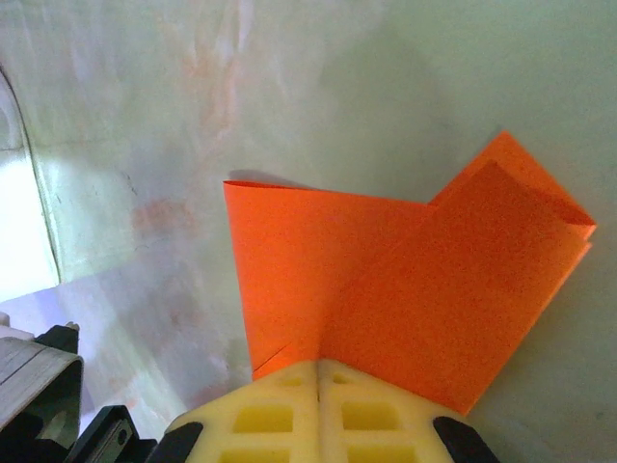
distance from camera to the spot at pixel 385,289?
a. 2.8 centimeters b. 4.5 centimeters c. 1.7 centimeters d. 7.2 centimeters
d
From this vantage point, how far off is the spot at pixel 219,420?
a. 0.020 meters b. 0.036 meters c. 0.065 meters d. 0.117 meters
c
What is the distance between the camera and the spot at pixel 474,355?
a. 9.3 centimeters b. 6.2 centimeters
b
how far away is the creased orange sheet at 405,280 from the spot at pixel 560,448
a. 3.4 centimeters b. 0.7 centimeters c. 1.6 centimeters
a
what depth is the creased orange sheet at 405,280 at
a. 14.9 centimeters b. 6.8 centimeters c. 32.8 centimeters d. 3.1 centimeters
b
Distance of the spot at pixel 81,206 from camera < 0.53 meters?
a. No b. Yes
b
